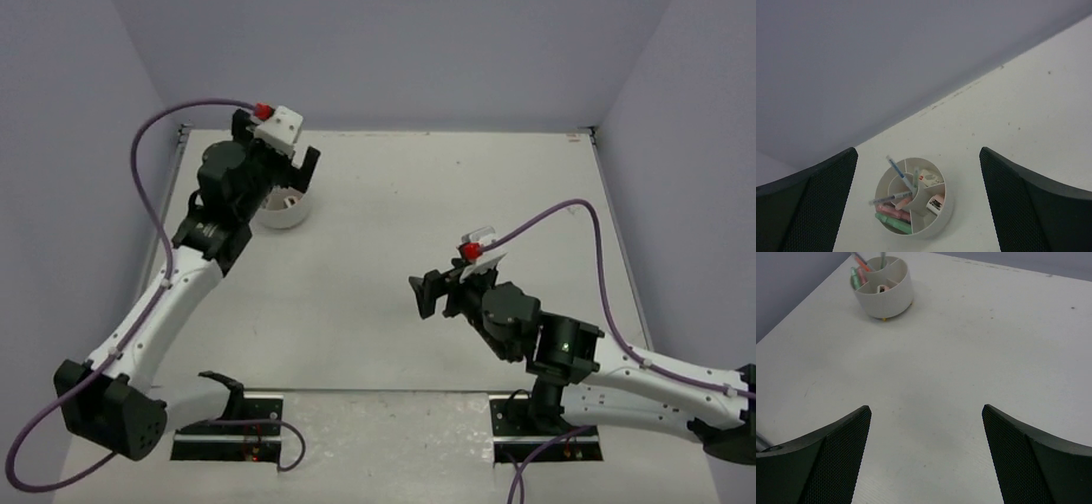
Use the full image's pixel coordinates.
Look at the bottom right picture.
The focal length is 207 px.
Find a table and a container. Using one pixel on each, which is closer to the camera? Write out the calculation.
Table: pixel (925, 408), depth ≈ 41.4 cm
Container: pixel (887, 302), depth ≈ 48.7 cm
Comparison: 41.4 < 48.7
Closer to the camera: table
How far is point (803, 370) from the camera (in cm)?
50.6
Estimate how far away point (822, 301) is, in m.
0.629
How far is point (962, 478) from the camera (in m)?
0.343
